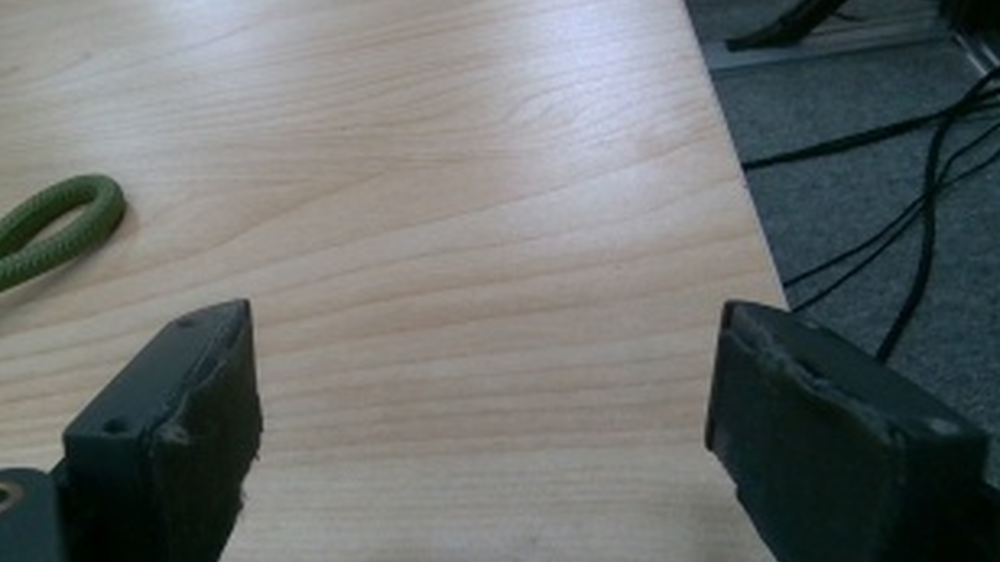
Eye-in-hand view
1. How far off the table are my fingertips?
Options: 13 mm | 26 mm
26 mm
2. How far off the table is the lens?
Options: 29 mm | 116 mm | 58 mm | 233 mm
116 mm
